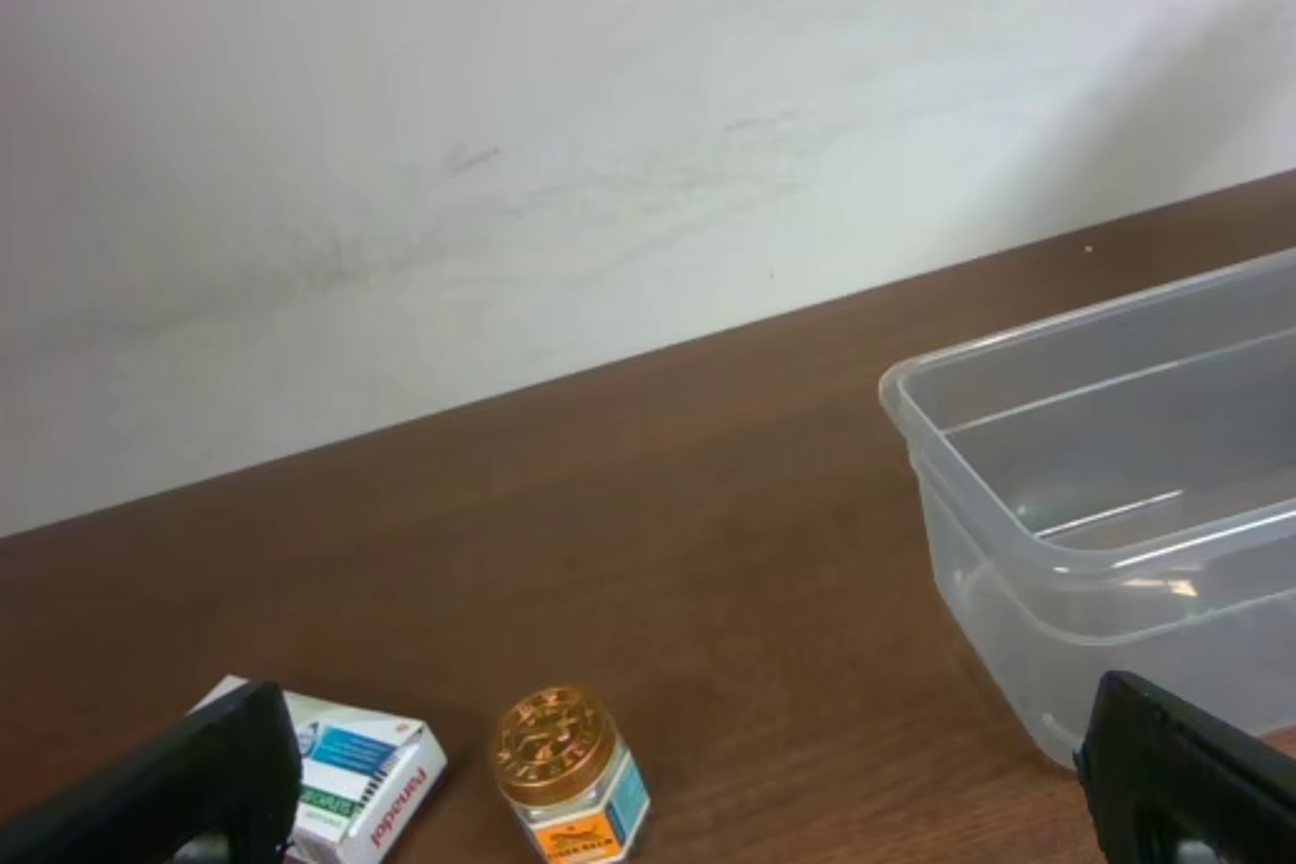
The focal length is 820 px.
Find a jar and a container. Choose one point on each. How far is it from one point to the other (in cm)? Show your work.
Jar: at (563, 759), depth ≈ 25.3 cm
Container: at (1206, 491), depth ≈ 35.4 cm
Gap in the image plane ≈ 27.5 cm
Depth gap = 35.4 - 25.3 = 10.1 cm
Distance = sqrt(gap in the image plane^2 + depth gap^2) = sqrt(27.5^2 + 10.1^2) = 29.3 cm
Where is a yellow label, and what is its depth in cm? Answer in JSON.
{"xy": [581, 842], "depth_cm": 26.2}
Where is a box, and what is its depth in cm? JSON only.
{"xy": [370, 752], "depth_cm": 30.1}
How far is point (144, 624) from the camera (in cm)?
46.9
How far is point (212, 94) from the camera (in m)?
0.506
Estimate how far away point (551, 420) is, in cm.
56.9
